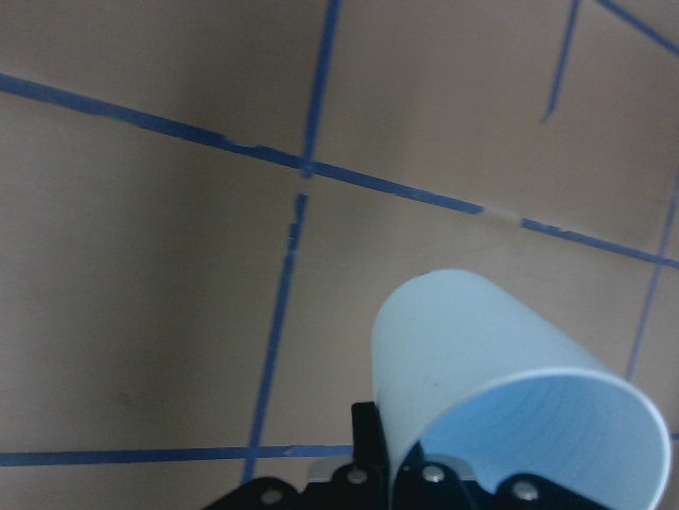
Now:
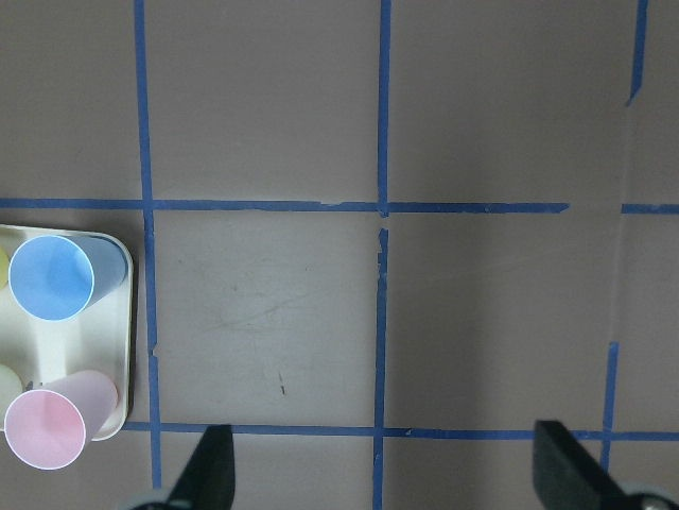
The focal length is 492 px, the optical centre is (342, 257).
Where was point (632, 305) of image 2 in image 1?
[618, 323]
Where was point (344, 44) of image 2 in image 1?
out of view
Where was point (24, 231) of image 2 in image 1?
out of view
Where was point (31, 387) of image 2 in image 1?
out of view
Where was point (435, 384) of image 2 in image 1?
hidden
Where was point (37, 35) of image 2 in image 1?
out of view
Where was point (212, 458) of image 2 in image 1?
on the gripper
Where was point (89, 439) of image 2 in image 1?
out of view
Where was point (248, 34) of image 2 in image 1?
out of view
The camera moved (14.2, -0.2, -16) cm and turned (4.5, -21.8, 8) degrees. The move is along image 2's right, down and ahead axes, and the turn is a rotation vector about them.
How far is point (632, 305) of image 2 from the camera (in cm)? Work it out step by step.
Match in image 1: (618, 323)
Lens distortion: small
Without the rotation = (618, 323) rotated by (-4.5, 21.8, -8) degrees = (973, 325)
Parallax in x = 973 - 632 = 341 px
Pixels from centre = 973 - 342 = 631 px
Depth = (focal length * move right - pixels from centre * move ahead) / parallax = (492 * 14.2 - 631 * (-16)) / 341 = (6986.4 - (-10096)) / 341 = 17082.4 / 341 = 50.1 cm
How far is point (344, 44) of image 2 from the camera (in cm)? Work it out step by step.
Match in image 1: out of view, so can't triangulate
Estimated depth ≈ 47.9 cm
